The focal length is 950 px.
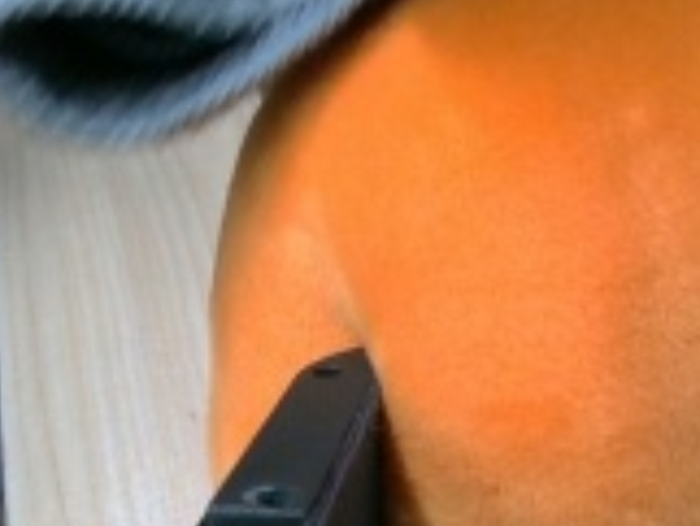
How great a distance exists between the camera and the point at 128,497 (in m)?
0.22

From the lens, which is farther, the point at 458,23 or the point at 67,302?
the point at 67,302

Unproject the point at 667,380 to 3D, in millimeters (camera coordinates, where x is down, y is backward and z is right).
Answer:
(10, -75, 26)

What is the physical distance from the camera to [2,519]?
35.2 cm

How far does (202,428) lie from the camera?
22.9 cm

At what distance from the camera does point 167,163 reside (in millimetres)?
304

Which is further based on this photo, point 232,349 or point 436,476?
point 232,349

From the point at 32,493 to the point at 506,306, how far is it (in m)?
0.18

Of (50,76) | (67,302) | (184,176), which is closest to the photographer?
(50,76)

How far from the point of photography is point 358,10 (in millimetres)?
96

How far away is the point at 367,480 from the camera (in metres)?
0.08

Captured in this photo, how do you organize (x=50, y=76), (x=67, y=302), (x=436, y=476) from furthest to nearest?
(x=67, y=302) → (x=50, y=76) → (x=436, y=476)

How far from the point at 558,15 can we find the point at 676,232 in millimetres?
23

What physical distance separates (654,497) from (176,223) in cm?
22.3

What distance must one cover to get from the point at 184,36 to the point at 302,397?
1.78 inches

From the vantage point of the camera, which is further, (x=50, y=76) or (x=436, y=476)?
(x=50, y=76)

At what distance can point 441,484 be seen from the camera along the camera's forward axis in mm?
82

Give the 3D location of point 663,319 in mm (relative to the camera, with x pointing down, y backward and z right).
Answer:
(5, -75, 26)

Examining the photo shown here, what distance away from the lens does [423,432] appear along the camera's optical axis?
8.3 cm

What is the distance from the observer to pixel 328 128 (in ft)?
0.31

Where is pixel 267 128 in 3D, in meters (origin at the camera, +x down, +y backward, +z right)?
(-0.014, -0.105, -0.008)

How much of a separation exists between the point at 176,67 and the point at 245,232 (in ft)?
0.07
